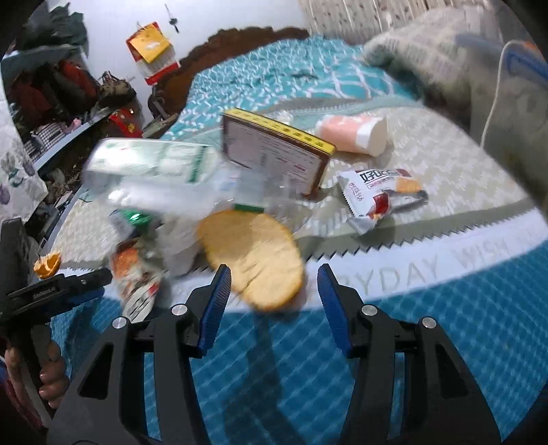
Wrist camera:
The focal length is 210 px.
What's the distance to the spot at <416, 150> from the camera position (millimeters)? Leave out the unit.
224
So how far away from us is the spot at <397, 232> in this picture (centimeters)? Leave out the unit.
16
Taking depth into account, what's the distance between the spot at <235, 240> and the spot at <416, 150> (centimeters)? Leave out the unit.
25
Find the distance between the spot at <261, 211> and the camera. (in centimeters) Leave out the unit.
18
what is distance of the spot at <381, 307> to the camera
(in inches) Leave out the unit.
5
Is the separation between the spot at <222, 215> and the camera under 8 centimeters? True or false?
false
